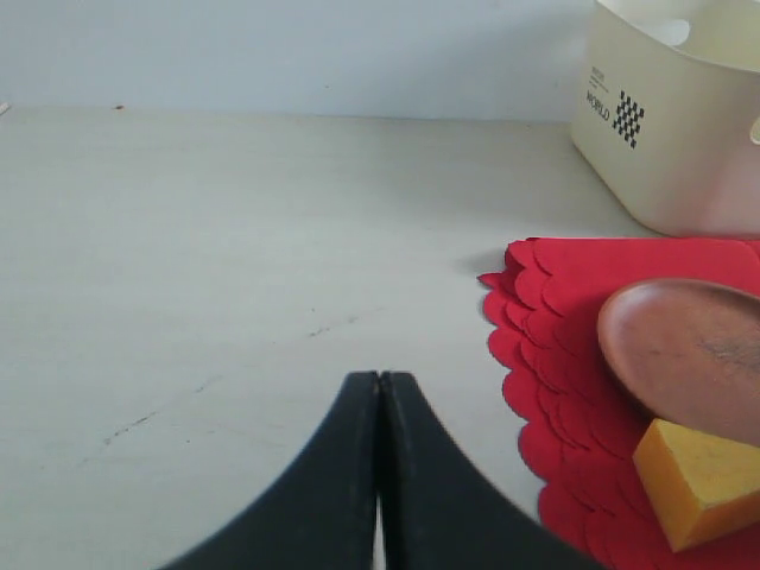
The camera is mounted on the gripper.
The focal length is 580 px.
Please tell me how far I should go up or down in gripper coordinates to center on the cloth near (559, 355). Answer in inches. Move 4 in down.
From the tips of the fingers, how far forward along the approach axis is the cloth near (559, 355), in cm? Around 22 cm forward.
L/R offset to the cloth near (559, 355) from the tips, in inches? Approximately 4 in right.
